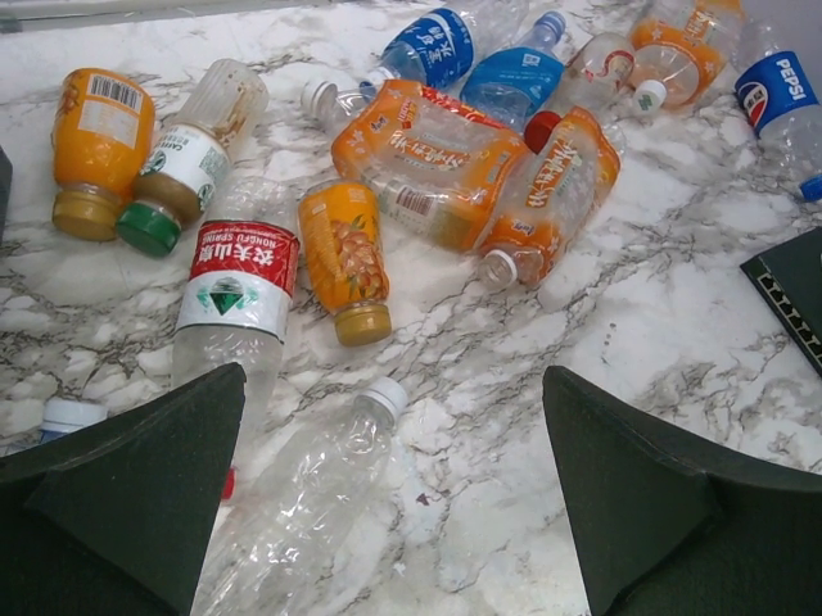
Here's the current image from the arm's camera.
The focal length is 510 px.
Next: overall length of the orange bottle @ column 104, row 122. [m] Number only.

0.124

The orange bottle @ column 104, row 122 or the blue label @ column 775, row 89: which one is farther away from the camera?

blue label

